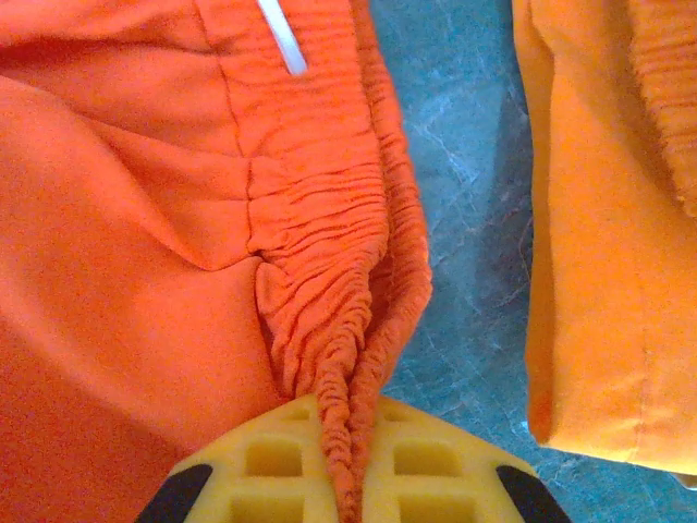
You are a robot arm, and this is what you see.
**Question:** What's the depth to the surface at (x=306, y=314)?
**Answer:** I'd say 122 millimeters.

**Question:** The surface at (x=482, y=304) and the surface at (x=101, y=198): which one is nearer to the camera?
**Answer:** Should be the surface at (x=101, y=198).

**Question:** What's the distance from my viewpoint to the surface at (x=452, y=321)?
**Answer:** The depth is 152 millimeters.

